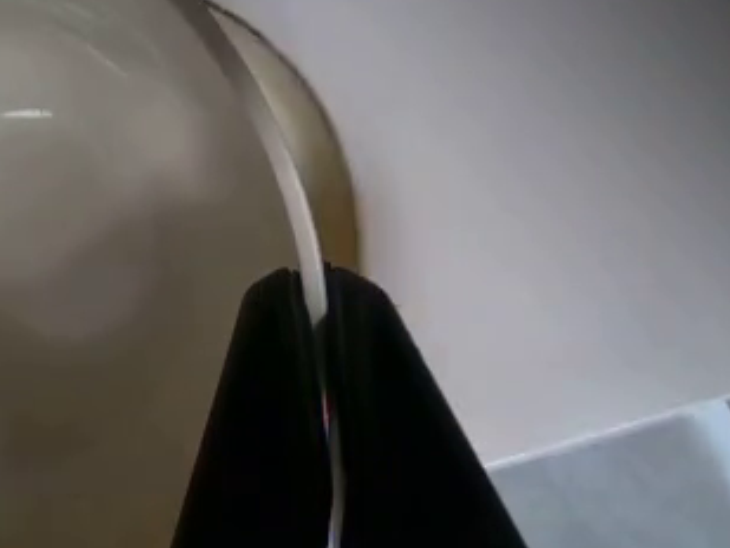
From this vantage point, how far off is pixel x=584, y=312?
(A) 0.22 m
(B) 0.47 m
(A) 0.22 m
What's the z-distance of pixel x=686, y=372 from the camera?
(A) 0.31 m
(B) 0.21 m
(B) 0.21 m
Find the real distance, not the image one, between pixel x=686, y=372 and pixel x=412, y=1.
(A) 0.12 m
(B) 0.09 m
(A) 0.12 m
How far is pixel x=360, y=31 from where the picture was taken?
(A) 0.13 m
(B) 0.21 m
(B) 0.21 m
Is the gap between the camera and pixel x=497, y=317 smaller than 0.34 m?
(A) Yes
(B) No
(A) Yes
